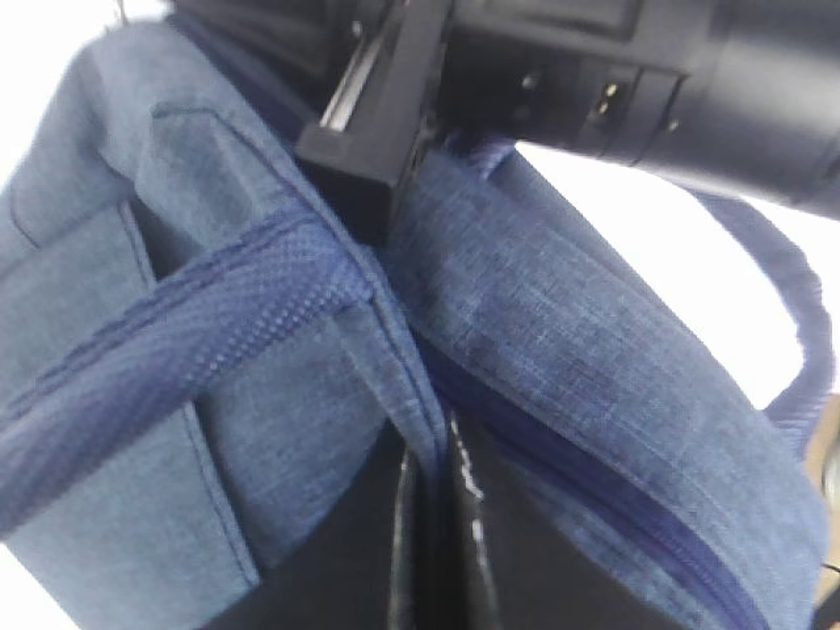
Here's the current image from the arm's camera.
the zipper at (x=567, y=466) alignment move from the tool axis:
right: 1 inch, up: 0 inches
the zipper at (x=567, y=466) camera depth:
5 inches
